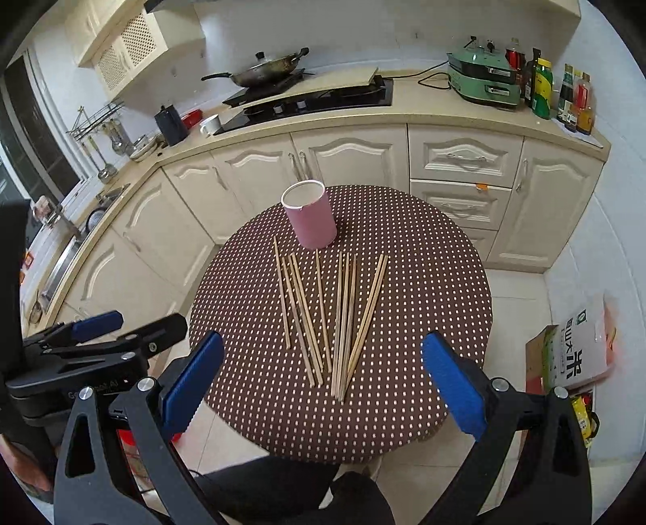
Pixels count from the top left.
Is a finger opening of 0.033 metres wide enough for the pink cup @ (317, 230)? (Y/N) N
For the pink cup @ (317, 230) to reach the location of the rounder wooden chopstick @ (301, 341), what distances along the camera's left/right, up/down and forward/back are needed? (Unit: m) 0.023 to the left, then 0.179 down, then 0.079 back
